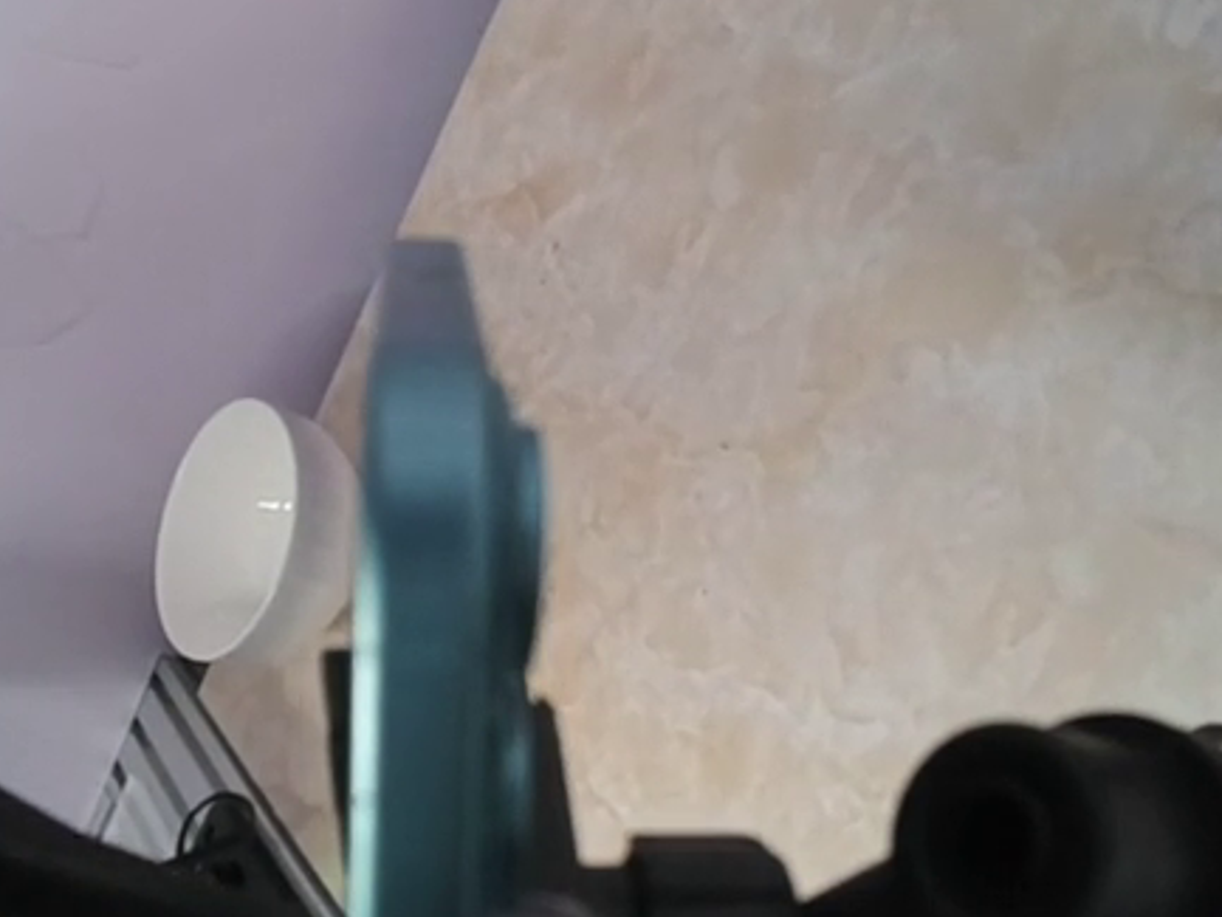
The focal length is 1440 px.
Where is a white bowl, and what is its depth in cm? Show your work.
Location: (261, 506)
Edges: (256, 402), (256, 661)
Size in the image = 661 - 402 = 259 px
Real size ≈ 11.6 cm
Depth = focal length × real size / size in the image = 1440 × 11.6 / 259 = 64.5 cm
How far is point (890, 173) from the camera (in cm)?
45.7
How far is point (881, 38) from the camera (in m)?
0.472
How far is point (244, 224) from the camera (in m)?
0.709
